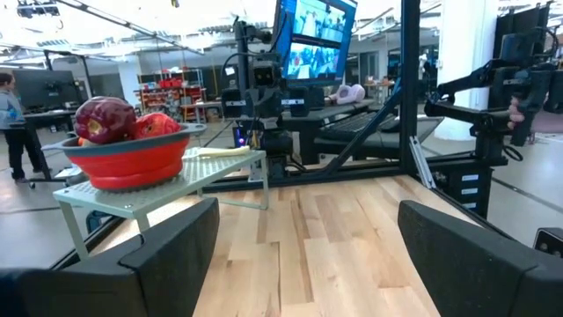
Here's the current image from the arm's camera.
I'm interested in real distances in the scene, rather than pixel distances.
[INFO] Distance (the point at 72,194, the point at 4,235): 2.66 m
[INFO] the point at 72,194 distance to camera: 0.42 m
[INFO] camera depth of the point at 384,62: 3.55 m
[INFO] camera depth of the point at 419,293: 0.33 m
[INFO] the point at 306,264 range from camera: 0.40 m
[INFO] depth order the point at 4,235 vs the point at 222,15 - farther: the point at 222,15
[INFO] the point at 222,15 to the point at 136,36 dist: 1.22 m
